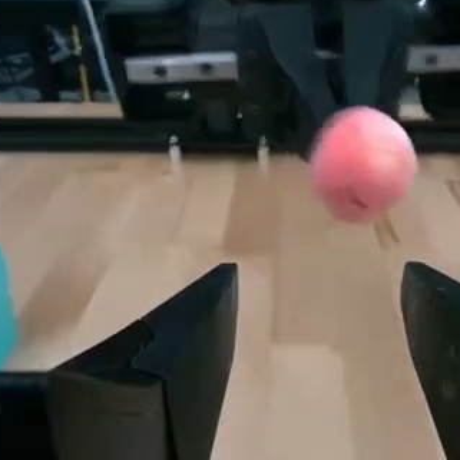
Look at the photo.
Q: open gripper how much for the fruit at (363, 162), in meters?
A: 0.031 m
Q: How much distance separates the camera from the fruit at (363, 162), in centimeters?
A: 13.0 cm
